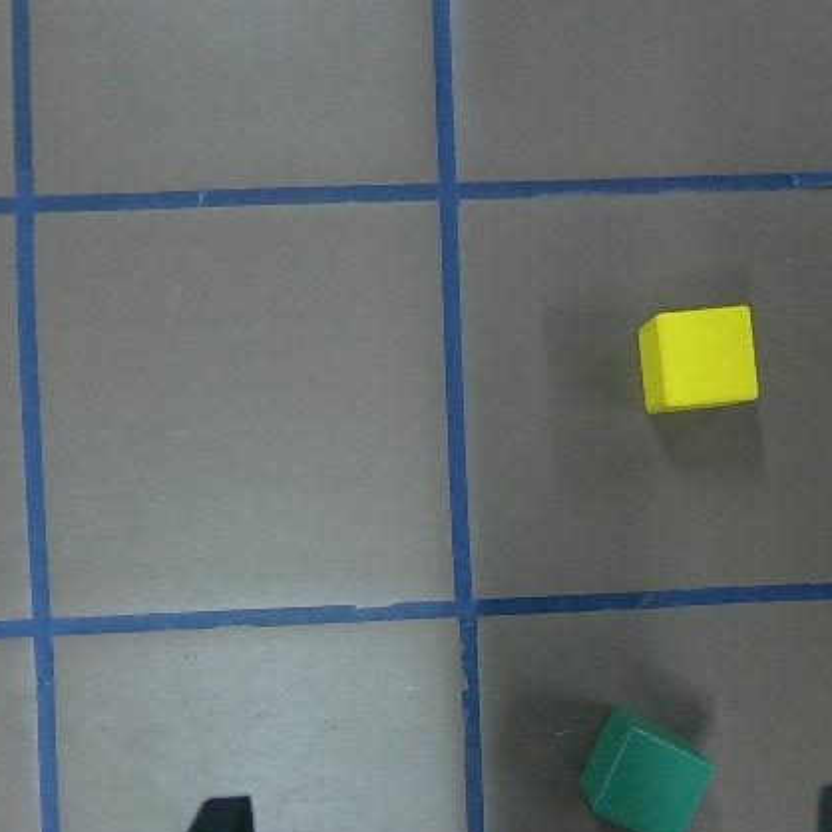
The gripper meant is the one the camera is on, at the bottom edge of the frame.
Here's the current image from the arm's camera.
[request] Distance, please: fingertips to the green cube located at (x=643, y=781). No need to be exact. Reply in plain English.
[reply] 0.34 meters, roughly.
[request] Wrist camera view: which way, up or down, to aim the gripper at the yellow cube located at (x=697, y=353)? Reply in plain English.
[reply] Direction: up.
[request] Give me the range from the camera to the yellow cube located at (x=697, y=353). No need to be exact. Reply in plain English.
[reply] Its depth is about 0.48 meters.
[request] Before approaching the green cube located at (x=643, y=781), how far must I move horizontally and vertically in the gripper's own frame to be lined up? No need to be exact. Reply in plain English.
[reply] Move 0.08 meters right and 0.13 meters down.
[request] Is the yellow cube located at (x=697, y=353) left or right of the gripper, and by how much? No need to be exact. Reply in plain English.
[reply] Probably 0.11 meters right.
